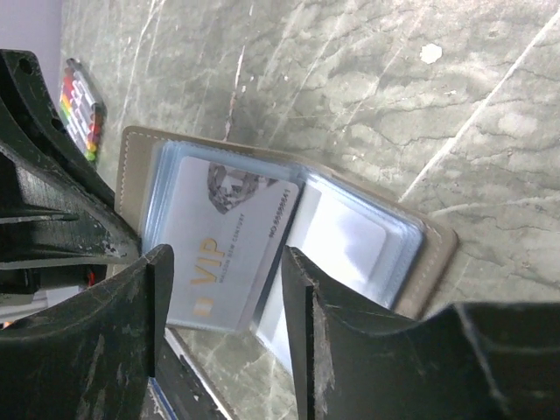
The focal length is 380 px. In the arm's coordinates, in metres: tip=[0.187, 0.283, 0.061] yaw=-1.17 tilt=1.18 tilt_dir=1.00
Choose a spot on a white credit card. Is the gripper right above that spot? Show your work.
White credit card: pixel (230, 206)
Where the gripper would land: (321, 247)
Error right in the image: about -0.015 m
Error up in the image: about 0.019 m
Image right, in the arm's axes = (cos(yaw), sin(yaw)) = (cos(-1.17), sin(-1.17)) = (0.390, -0.921)
Image up, in the arm's axes = (-sin(yaw), cos(yaw)) = (0.921, 0.390)
Move = error right * image right + error up * image up = -0.015 * (0.390, -0.921) + 0.019 * (0.921, 0.390) = (0.012, 0.021) m
New position = tip + move = (0.187, 0.283) + (0.012, 0.021) = (0.199, 0.304) m
Distance to move = sqrt(0.012^2 + 0.021^2) = 0.024 m
Lined up (within 0.02 m)? 0.024 >= 0.02, so no
